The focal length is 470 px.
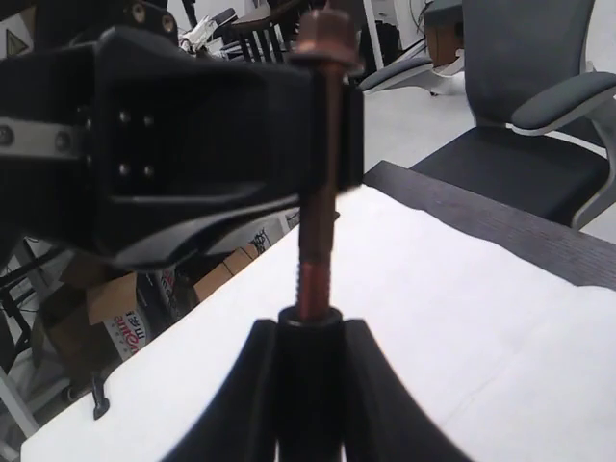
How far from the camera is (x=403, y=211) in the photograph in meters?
0.608

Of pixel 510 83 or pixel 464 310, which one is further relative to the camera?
pixel 510 83

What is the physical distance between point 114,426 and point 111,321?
1.432 ft

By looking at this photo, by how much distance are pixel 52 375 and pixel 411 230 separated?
86.6 centimetres

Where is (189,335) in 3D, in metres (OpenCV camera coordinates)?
(-0.139, 0.142, 0.547)

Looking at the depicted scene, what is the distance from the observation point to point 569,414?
1.078 ft

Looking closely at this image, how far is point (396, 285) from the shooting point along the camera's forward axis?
1.628 feet

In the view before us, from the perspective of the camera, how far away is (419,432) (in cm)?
7.9

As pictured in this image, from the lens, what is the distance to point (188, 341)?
1.767ft

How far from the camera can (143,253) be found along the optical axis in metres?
0.128

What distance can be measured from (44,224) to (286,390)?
0.078m

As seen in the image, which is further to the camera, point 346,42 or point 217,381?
point 217,381

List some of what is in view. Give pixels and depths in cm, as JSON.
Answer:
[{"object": "long rusty-brown metal bolt", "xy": [317, 226], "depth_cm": 10.4}, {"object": "short black tube-shaped sleeve", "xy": [308, 386], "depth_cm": 10.1}]

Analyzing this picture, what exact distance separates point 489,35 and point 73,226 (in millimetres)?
1212

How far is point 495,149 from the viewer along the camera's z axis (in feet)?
3.754

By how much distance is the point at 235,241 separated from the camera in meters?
0.160

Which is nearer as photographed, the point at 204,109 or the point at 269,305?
the point at 204,109

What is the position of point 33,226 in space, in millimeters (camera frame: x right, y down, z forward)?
(-74, 4, 128)
